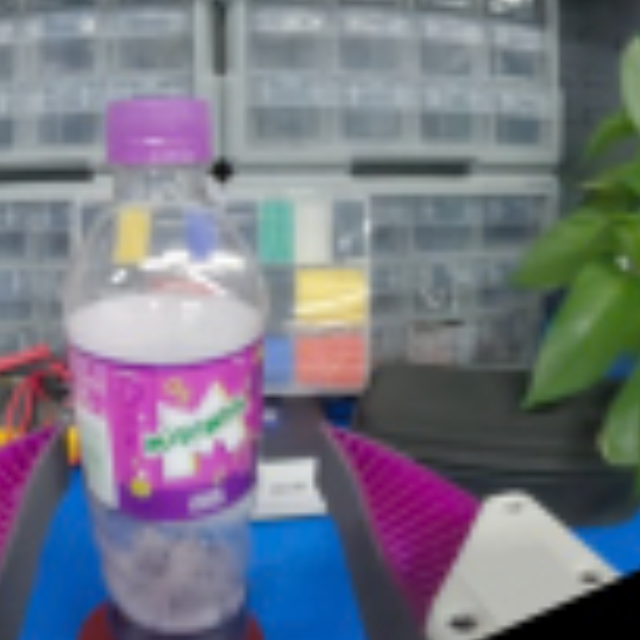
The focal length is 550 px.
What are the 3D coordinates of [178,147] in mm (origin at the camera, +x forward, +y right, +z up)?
(131, -35, 44)

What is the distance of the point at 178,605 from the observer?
0.576 ft

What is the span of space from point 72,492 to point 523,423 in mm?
285

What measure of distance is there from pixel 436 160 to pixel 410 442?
0.690 ft

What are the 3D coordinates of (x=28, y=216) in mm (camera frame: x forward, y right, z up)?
(354, -210, 71)

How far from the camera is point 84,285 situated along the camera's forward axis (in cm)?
13.4

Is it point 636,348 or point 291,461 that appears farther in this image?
point 291,461

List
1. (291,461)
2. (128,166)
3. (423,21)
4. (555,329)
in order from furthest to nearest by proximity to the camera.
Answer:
1. (423,21)
2. (291,461)
3. (555,329)
4. (128,166)

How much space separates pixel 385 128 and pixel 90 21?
224 mm

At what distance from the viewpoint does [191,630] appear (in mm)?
184

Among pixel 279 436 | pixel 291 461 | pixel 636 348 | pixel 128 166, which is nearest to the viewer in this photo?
pixel 128 166

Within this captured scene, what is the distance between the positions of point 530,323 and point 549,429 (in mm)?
180

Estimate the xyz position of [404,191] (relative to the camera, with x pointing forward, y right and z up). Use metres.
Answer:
(0.401, 0.066, 0.093)

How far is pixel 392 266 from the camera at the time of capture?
42.3 cm

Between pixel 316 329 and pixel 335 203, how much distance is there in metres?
0.081

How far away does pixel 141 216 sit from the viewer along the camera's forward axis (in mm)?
134

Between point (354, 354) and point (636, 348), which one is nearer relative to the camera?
point (636, 348)

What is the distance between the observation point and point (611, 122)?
361mm

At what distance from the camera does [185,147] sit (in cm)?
13.2

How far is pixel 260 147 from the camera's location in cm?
36.4

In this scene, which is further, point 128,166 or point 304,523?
point 304,523

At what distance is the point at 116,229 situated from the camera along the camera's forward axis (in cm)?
13.5
